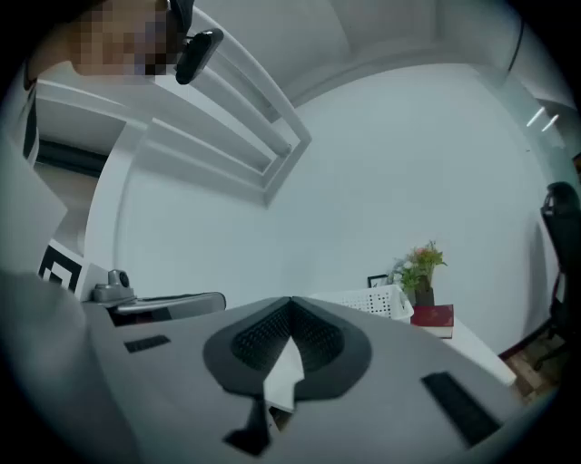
Q1. i need the depth for the point at x=374, y=280
Measure in inches. Round it.
A1. From the look of it, the point at x=374, y=280 is 25 inches from the camera.

Q2. how far is it the point at x=194, y=155 to the basket at pixel x=376, y=300
Measure in inches. Round it.
A2. The 3D distance between the point at x=194, y=155 and the basket at pixel x=376, y=300 comes to 44 inches.

Q3. Give the depth of the point at x=194, y=155 relative to the camera. Measure in inches. Round it.
A3. From where the picture was taken, the point at x=194, y=155 is about 25 inches away.

Q4. Tell me the distance from the camera to the point at x=328, y=212. Measure in inches. Round it.
A4. Measured from the camera, the point at x=328, y=212 is 32 inches away.

